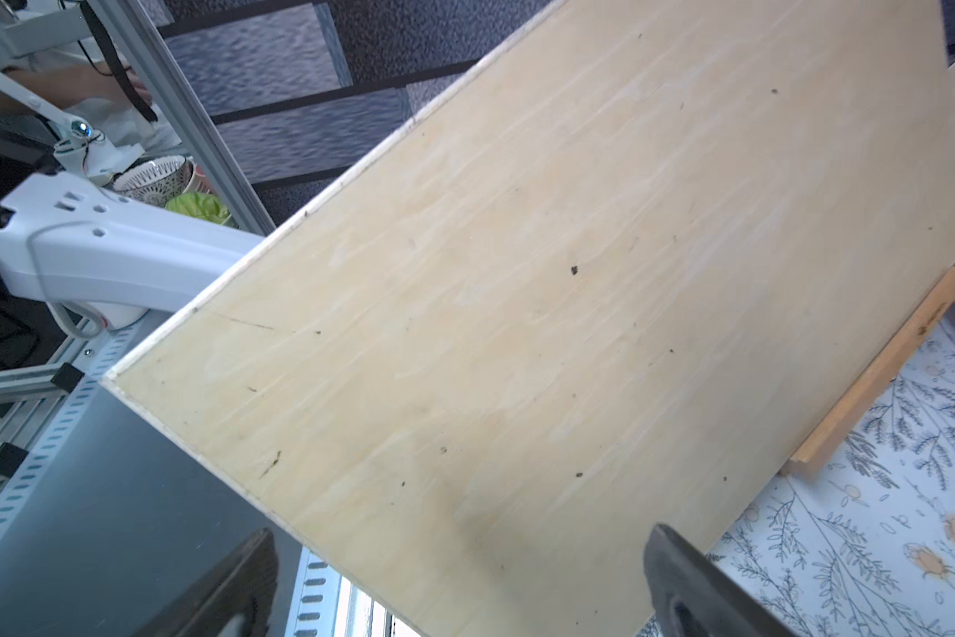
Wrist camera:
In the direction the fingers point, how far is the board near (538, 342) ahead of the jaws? approximately 7.8cm
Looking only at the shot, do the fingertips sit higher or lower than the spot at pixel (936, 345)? lower
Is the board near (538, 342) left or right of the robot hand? right
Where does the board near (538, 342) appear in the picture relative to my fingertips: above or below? above
